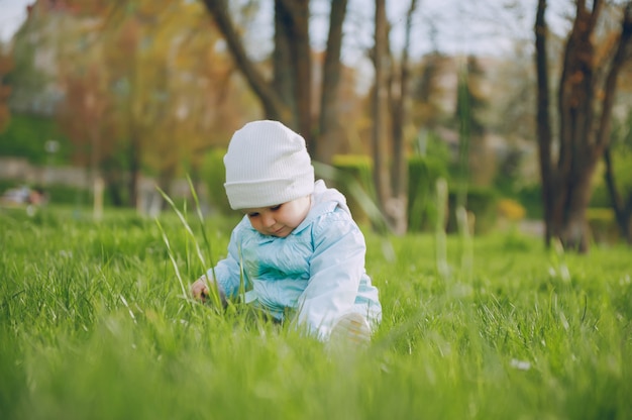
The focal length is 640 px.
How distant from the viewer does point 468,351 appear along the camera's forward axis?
82.4 inches

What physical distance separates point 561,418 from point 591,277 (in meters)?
3.66

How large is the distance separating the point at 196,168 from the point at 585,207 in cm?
2124

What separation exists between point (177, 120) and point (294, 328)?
2614cm

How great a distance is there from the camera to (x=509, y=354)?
2055 mm

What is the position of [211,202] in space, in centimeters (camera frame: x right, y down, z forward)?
(-288, -21, 1756)

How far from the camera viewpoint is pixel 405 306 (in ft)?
9.26

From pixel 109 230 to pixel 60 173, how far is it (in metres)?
38.0

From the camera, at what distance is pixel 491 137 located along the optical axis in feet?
127

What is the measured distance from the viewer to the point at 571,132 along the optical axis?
27.8 ft

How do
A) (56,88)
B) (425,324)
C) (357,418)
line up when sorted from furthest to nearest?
(56,88), (425,324), (357,418)

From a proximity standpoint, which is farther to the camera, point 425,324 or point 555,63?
point 555,63

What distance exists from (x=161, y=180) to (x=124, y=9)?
23.3m

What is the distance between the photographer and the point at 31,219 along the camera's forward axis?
6.56 meters

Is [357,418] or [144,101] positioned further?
[144,101]

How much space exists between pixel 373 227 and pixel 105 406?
892 cm

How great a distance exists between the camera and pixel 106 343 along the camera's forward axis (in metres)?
1.53

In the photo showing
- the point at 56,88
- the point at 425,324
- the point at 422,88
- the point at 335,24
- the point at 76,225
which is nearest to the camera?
the point at 425,324

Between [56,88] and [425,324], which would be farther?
[56,88]

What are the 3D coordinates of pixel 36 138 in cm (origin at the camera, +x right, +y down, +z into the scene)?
(-1798, -459, 4106)

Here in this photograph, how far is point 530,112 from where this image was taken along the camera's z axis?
949 inches

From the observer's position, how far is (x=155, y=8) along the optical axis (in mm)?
9625

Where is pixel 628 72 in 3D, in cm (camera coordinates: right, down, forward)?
(507, -224, 1035)
